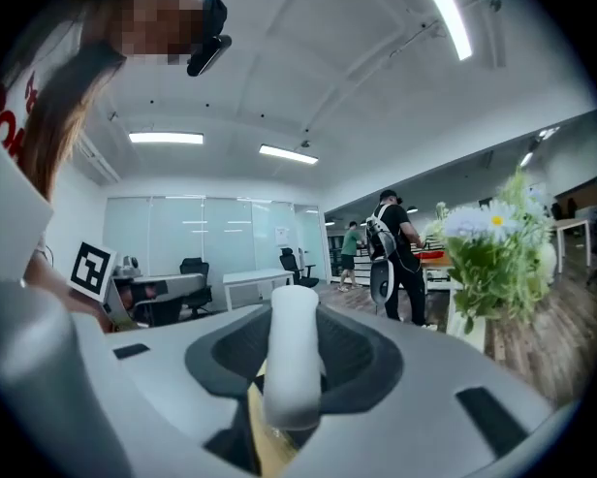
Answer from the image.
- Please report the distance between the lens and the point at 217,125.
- Roughly 2.09 meters.
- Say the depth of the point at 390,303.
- Roughly 1.34 meters.
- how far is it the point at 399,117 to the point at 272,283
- Roughly 4.21 meters.
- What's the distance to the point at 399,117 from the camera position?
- Roughly 2.05 meters.
